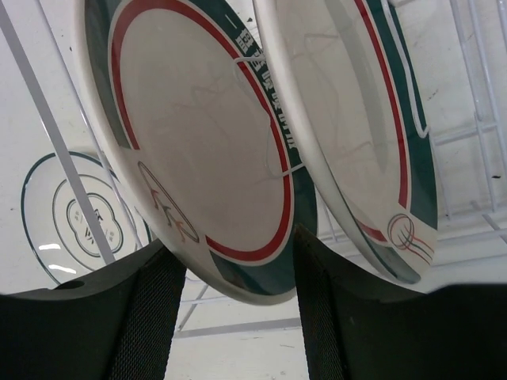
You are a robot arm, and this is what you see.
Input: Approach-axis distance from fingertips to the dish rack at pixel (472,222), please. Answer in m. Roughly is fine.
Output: Around 0.06 m to go.
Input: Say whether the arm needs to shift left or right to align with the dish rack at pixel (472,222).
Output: Right, I think.
